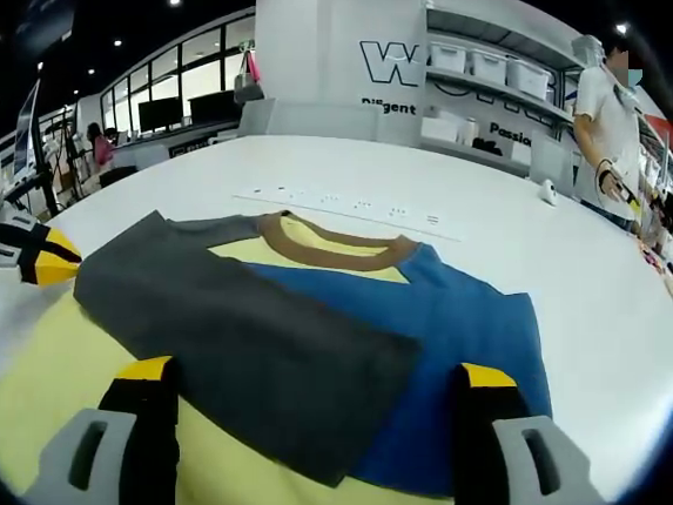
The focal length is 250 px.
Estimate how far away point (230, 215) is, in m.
0.268
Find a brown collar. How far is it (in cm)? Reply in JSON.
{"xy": [399, 247], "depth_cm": 19.8}
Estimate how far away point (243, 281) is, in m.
0.164
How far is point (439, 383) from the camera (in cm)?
9.7
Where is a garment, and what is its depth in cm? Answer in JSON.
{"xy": [301, 381], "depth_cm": 10.5}
